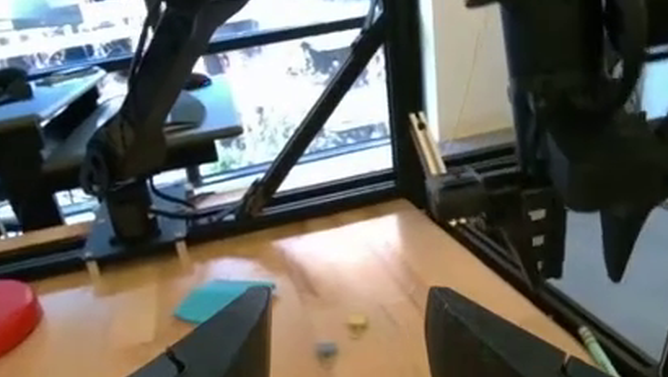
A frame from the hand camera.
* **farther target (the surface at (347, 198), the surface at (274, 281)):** The surface at (347, 198).
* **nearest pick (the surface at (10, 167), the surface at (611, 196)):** The surface at (611, 196).
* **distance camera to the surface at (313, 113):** 64.6 centimeters.
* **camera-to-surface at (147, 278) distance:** 58.3 centimeters.
